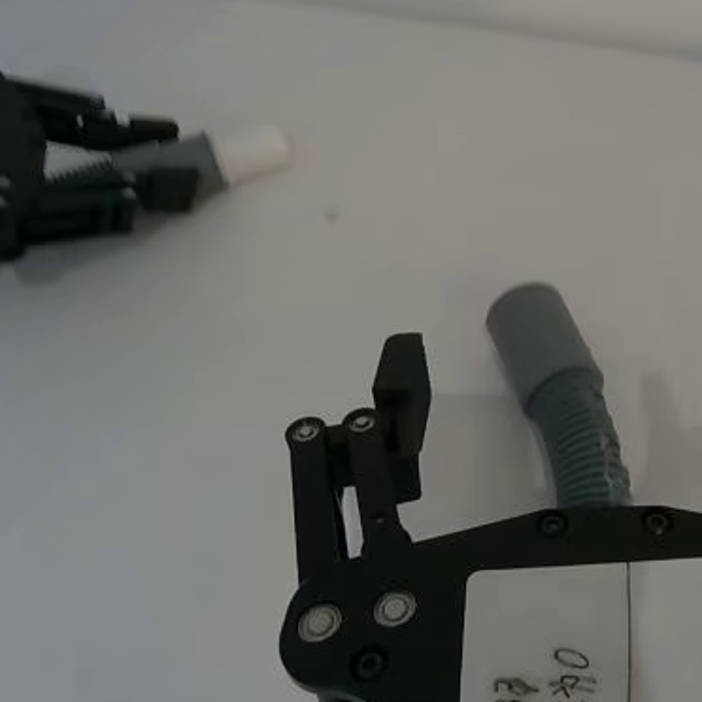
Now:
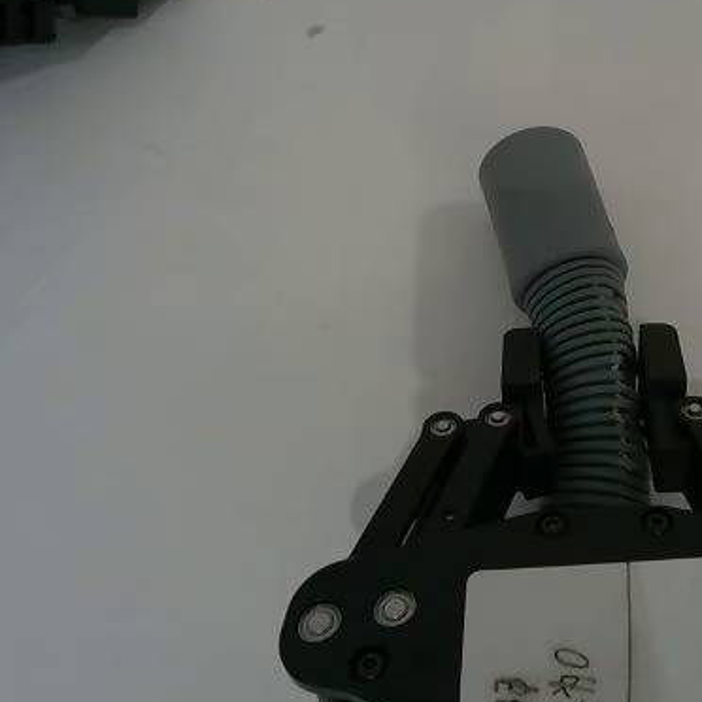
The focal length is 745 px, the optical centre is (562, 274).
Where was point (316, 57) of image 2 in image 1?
[334, 237]
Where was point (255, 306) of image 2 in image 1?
hidden
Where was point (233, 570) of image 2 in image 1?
hidden
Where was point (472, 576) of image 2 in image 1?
on the gripper
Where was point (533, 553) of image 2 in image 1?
on the gripper
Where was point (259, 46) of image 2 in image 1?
[290, 230]
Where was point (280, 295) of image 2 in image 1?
hidden
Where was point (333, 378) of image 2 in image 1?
hidden
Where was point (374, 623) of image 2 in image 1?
on the gripper
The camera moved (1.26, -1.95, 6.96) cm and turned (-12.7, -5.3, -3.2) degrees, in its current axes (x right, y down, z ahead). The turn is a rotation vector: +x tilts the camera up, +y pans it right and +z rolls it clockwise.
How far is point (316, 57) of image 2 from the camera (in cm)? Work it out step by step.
Match in image 1: (334, 237)
Lens distortion: small
Without the rotation = (334, 237) rotated by (12.7, 5.3, 3.2) degrees = (408, 59)
Shift in x = 408 - 316 = 92 px
Pixels from centre = 408 - 562 = -154 px
Depth = (focal length * move right - pixels from centre * move ahead) / shift = (745 * 1.26 - (-154) * 6.96) / 92 = (938.7 - (-1071.84)) / 92 = 2010.54 / 92 = 21.9 cm
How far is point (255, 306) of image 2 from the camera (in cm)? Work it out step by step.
Match in image 1: hidden, so can't triangulate
Depth by eye ~ 18.3 cm
